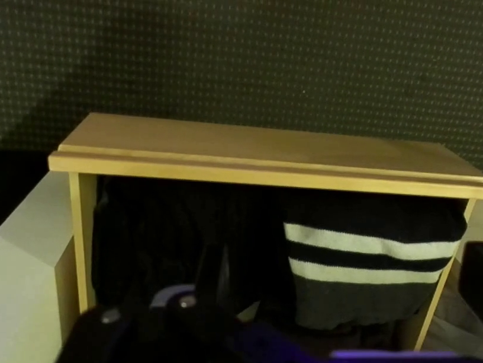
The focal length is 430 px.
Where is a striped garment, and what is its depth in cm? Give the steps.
Pixel: (369, 260)
Endpoints: (289, 259), (446, 266)
Size in the image = sqrt((446 - 289)^2 + (266 - 259)^2) = 157 px
Real size: about 24.6 cm
Distance from the camera = focal length * real size / size in the image = 430 * 24.6 / 157 = 67.4 cm
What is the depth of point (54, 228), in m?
0.801
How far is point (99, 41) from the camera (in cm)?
114.9
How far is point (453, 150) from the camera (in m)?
1.424
